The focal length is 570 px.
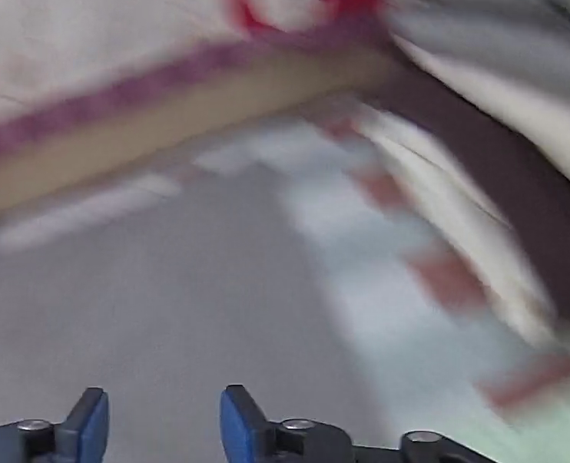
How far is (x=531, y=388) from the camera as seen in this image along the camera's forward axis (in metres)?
0.33

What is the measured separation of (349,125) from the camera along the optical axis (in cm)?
63.6

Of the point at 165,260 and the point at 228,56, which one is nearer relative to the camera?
the point at 165,260

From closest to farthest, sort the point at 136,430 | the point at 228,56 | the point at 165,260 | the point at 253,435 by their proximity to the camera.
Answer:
1. the point at 253,435
2. the point at 136,430
3. the point at 165,260
4. the point at 228,56

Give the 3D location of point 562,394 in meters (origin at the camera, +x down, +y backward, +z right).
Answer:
(0.092, -0.306, 0.171)

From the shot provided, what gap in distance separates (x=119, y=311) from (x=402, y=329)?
9.62 inches

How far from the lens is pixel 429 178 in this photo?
0.44 meters

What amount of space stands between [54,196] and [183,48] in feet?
0.81

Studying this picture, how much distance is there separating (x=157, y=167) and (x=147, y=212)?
0.09 meters

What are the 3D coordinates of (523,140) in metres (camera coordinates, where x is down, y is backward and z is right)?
(-0.058, -0.345, 0.156)

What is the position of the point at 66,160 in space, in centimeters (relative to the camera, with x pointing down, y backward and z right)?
(-8.8, -65.4, -26.1)

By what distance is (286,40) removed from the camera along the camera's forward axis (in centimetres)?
62.4

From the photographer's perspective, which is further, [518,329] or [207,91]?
[207,91]

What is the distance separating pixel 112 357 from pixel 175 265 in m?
0.11

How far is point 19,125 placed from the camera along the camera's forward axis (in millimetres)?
612

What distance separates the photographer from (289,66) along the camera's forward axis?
2.166ft

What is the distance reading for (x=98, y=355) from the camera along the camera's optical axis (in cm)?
44.4

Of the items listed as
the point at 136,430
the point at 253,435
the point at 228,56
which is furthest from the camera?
the point at 228,56

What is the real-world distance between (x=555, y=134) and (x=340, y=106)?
398 mm

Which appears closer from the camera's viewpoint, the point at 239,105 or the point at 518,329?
the point at 518,329

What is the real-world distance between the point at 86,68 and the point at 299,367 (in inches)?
16.40

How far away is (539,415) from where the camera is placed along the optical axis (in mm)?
301

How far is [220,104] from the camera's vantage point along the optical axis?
66.4 cm
